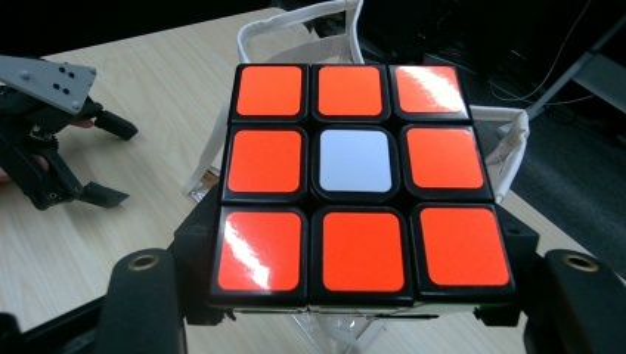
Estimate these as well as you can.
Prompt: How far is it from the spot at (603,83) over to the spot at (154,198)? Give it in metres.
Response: roughly 2.00 m

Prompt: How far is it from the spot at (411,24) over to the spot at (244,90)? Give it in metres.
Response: roughly 1.84 m

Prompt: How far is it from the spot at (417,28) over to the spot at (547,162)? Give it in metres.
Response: roughly 0.94 m

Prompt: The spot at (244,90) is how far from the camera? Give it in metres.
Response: The depth is 0.08 m.

